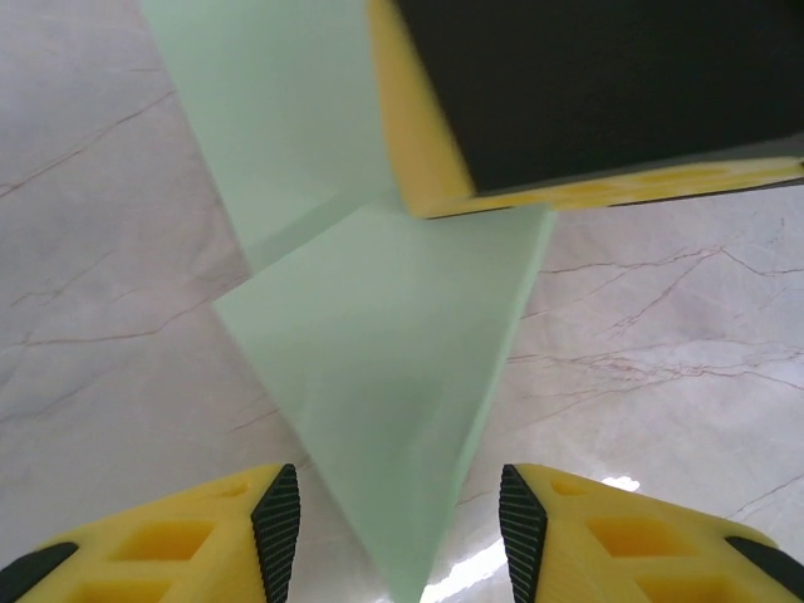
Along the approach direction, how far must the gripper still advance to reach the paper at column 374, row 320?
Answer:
Approximately 1.9 inches.
